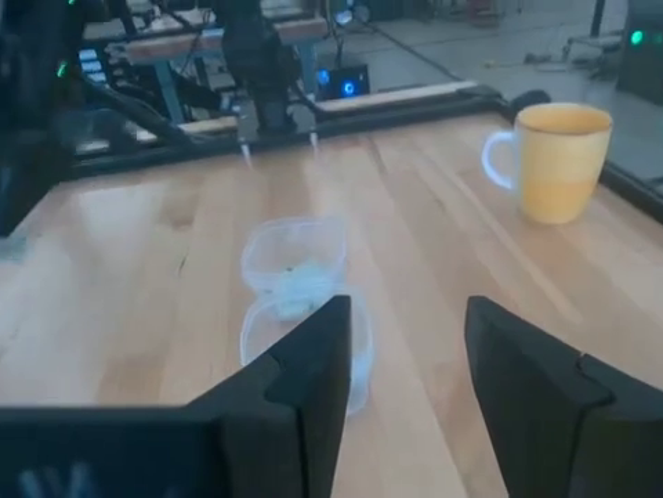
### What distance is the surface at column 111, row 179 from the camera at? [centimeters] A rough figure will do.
72

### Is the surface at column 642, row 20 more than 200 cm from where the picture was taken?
yes

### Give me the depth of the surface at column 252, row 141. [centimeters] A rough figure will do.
72

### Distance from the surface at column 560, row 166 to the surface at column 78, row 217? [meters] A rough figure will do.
0.60

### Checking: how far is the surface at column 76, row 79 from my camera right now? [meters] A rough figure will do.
0.37

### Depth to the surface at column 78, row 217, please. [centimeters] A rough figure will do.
62

